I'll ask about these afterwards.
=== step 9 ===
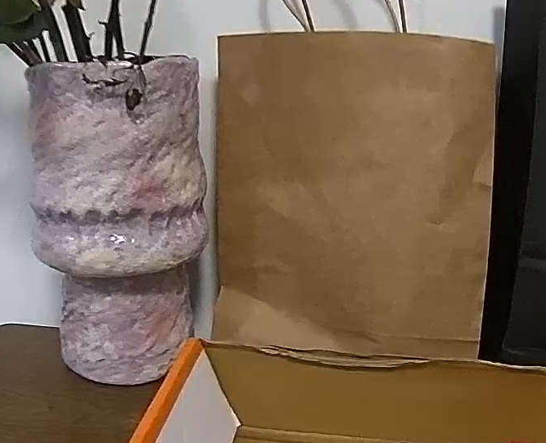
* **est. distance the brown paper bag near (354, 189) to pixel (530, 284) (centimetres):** 14
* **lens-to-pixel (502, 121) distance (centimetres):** 43
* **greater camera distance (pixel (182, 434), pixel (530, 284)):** pixel (530, 284)
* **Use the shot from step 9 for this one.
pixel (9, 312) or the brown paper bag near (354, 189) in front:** brown paper bag near (354, 189)
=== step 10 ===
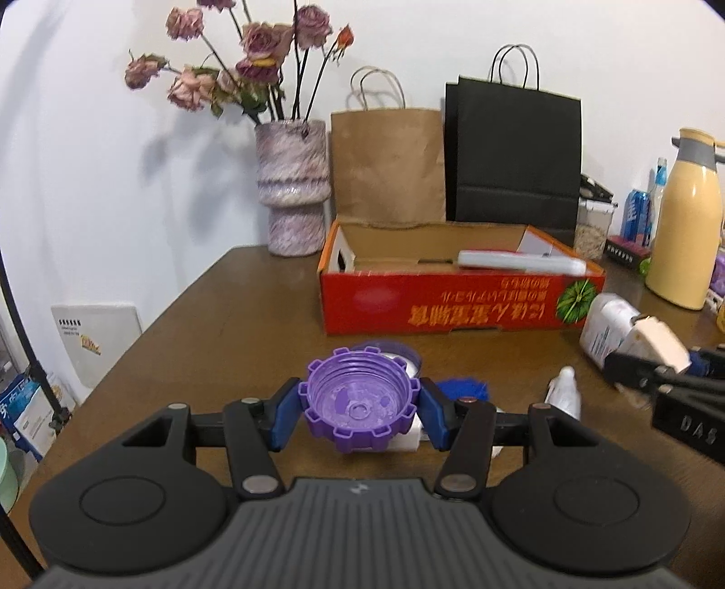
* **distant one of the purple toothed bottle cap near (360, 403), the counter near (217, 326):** counter
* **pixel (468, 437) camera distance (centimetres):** 8
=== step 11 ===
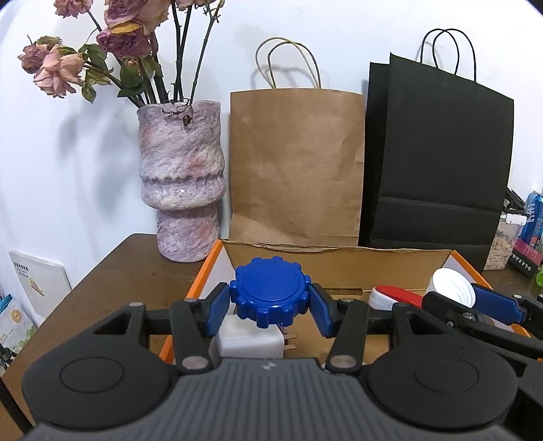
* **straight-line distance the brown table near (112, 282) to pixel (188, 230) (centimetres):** 14
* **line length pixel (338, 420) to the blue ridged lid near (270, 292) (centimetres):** 11
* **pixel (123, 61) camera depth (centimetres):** 26
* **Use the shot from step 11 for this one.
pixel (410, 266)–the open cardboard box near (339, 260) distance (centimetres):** 10
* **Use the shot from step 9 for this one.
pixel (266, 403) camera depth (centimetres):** 37
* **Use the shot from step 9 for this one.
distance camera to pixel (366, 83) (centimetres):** 42
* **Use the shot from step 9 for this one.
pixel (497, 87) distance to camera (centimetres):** 43
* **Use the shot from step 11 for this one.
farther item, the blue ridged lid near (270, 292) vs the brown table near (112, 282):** brown table
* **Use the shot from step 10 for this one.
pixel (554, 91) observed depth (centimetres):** 53
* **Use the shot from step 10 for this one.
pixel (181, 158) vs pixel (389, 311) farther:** pixel (181, 158)
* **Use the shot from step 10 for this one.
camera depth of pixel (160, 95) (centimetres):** 54
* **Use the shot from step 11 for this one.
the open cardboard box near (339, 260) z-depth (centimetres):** 31
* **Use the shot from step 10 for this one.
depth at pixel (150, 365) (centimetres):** 29
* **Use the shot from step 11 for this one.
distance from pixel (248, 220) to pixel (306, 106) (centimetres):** 20
